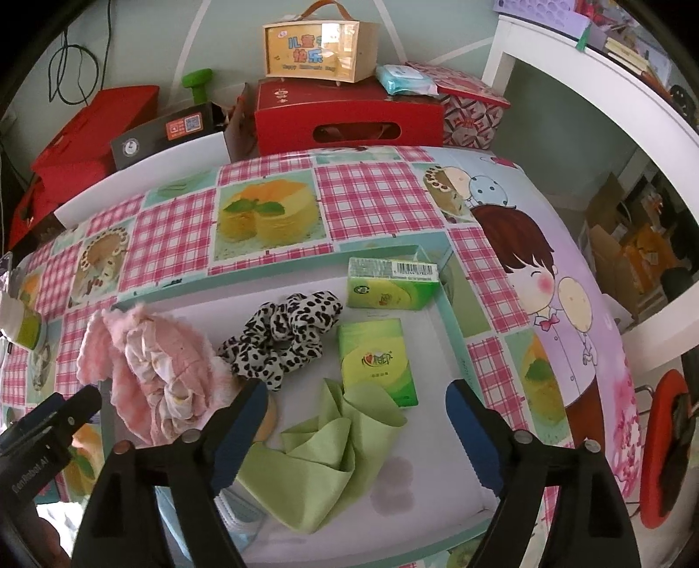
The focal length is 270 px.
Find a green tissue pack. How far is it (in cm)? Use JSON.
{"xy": [377, 282], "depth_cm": 18.3}
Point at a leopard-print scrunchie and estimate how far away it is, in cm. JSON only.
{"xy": [297, 322], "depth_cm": 16.4}
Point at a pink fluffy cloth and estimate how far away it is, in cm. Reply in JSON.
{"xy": [171, 381], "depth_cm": 12.4}
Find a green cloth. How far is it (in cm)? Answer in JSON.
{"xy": [333, 456], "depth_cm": 14.3}
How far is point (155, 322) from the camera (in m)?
0.128
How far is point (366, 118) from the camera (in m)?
0.363
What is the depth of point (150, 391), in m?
0.136
